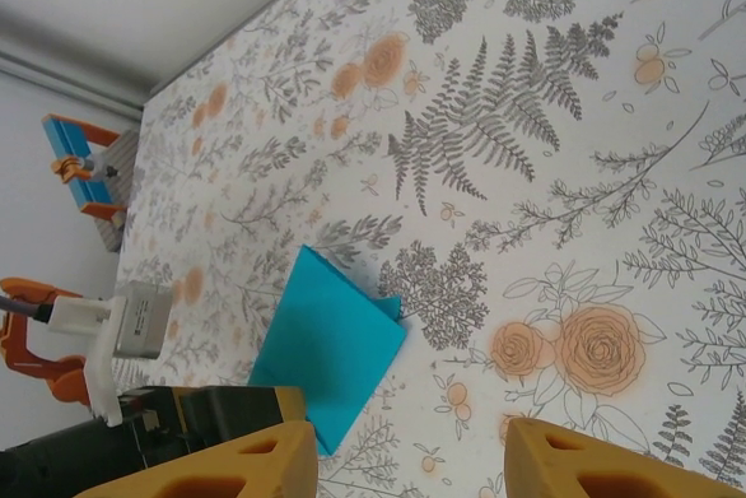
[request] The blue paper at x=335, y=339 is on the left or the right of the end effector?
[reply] left
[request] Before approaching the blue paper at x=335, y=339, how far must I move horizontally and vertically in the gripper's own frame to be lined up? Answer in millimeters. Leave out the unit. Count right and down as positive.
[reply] (-48, 115)
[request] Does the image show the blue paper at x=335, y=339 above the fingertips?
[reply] yes
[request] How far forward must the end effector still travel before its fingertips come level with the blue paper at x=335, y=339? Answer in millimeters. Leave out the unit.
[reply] 199
